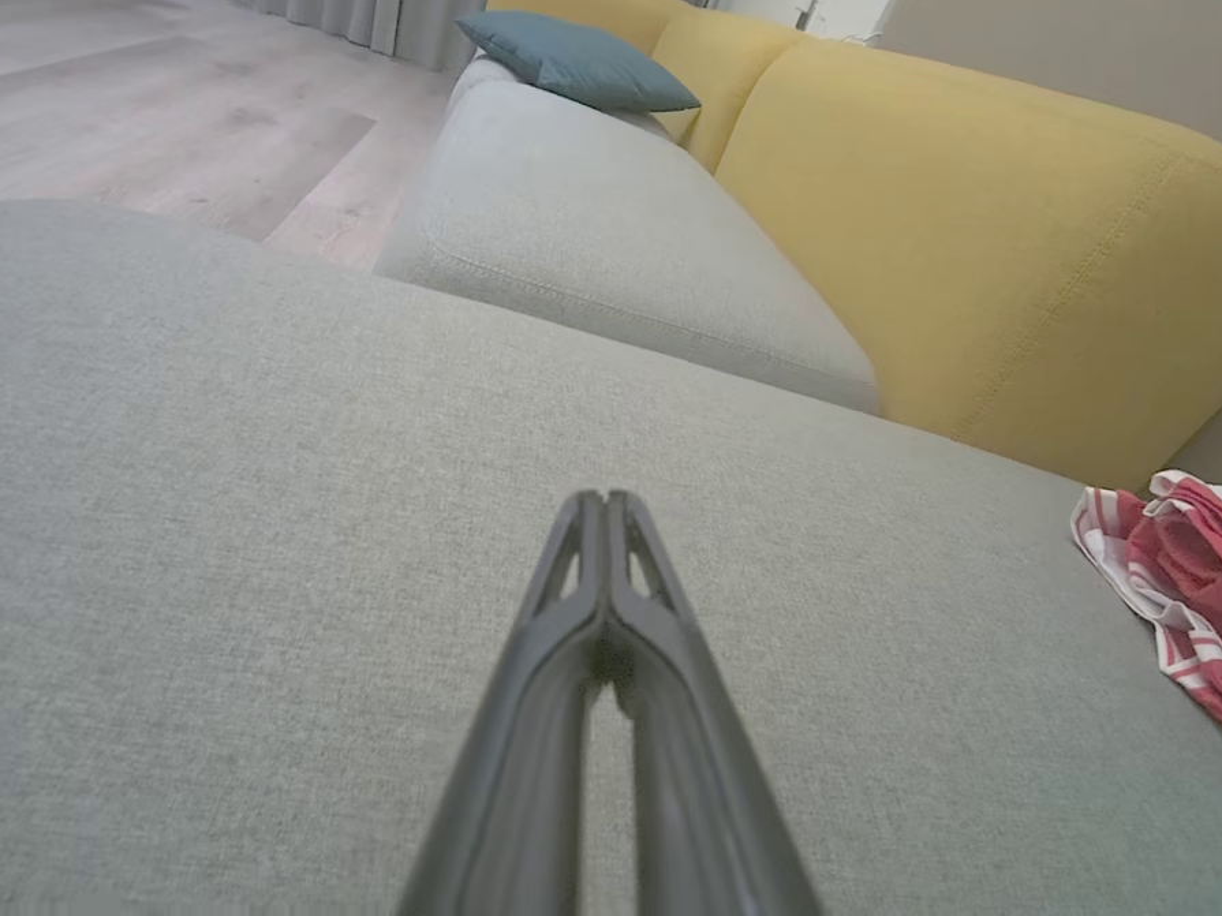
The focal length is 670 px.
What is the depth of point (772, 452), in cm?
40.2
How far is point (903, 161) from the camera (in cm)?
91.0
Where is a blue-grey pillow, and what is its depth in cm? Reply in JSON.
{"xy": [574, 59], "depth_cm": 156.6}
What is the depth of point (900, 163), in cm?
91.6
